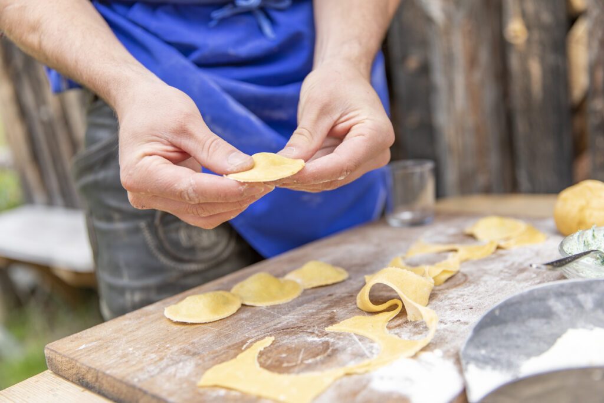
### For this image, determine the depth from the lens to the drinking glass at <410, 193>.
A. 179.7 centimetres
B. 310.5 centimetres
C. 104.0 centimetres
C

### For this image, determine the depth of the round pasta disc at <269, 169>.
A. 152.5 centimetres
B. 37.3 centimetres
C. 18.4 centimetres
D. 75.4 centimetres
D

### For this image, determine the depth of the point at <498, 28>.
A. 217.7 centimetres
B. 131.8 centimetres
B

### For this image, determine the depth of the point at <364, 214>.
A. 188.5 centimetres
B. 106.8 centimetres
B

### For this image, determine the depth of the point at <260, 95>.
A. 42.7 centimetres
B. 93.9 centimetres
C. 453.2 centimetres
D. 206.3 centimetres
B

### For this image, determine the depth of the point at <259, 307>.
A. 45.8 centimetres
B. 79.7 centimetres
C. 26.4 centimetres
B

